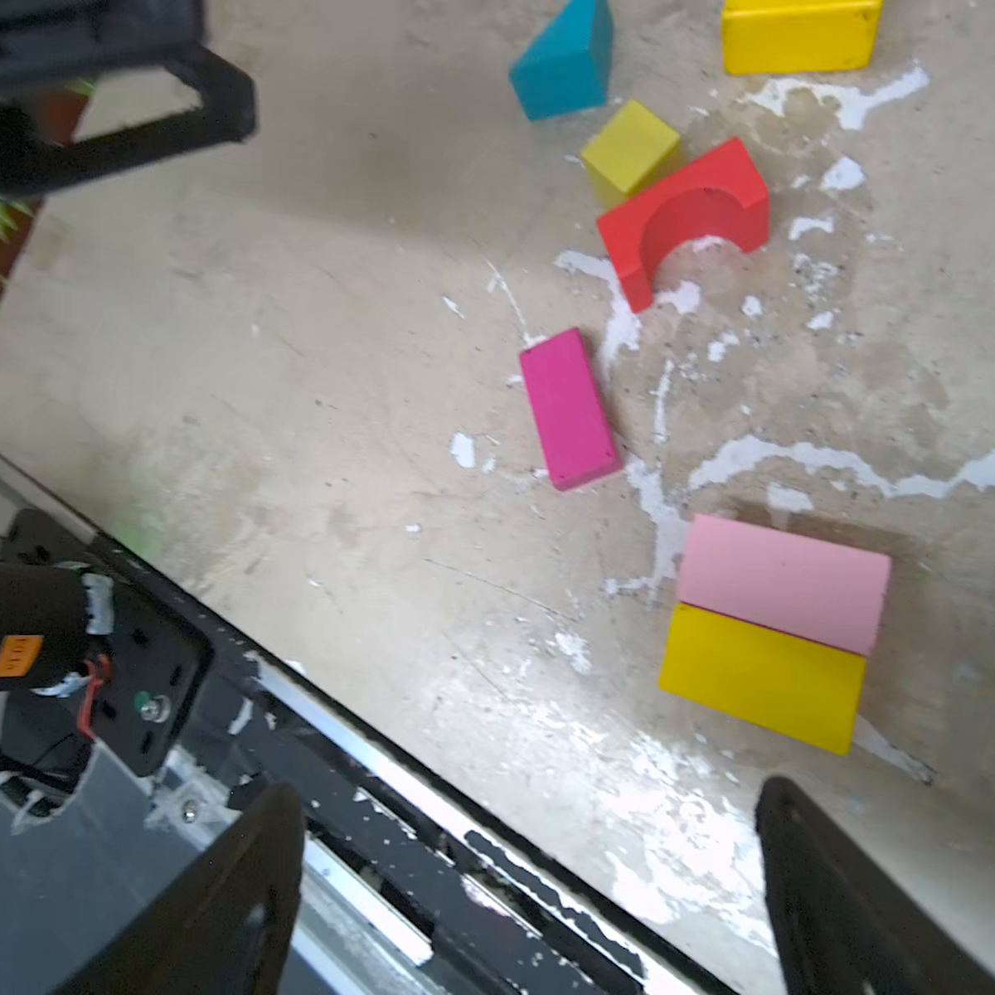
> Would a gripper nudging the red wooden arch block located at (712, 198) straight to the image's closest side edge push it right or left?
right
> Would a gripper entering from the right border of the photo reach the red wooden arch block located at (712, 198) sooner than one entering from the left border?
yes
